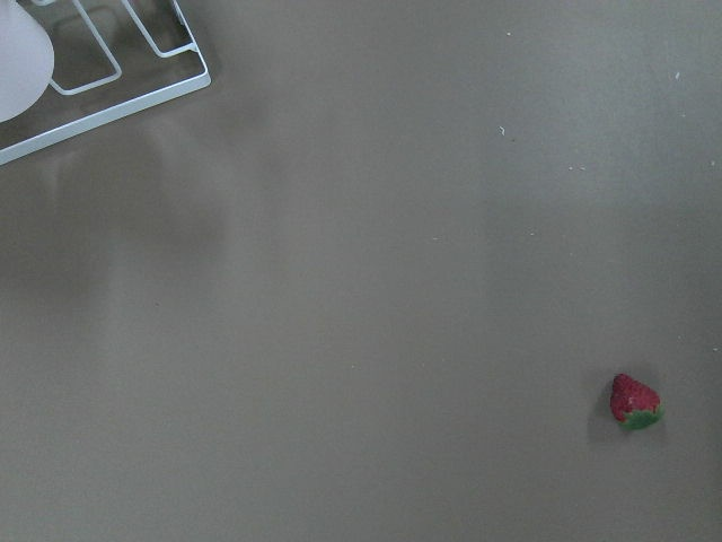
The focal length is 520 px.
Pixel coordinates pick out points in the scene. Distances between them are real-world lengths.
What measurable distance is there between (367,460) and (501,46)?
33.6cm

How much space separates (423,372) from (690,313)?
0.210 m

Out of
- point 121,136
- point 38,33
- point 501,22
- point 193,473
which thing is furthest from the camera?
point 501,22

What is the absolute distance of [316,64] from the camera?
1.331ft

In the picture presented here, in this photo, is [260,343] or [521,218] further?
[521,218]

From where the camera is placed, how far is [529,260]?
1.277 ft

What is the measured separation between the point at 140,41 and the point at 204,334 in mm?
227

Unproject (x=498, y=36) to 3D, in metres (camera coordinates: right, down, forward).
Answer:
(0.111, -0.193, 0.427)

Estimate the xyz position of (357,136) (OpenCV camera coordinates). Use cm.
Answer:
(-0.3, -10.4, 39.7)

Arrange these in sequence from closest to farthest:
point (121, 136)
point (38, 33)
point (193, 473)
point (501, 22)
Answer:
point (38, 33)
point (193, 473)
point (121, 136)
point (501, 22)

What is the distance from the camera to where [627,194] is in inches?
16.08

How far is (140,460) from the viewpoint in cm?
33.5

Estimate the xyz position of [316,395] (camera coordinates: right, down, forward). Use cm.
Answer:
(-3.0, 8.2, 35.4)

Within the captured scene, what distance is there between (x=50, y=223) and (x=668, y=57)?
1.644ft

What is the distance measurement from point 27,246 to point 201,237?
0.379 feet

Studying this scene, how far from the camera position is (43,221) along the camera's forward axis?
0.361 m

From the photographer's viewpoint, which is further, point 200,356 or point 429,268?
point 429,268

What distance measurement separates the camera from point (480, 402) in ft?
1.194

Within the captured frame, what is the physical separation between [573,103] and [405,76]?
137 millimetres

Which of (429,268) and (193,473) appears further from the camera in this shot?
(429,268)

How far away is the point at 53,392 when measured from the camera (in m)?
0.339

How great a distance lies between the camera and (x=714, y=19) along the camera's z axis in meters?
0.452

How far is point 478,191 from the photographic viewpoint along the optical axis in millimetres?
397
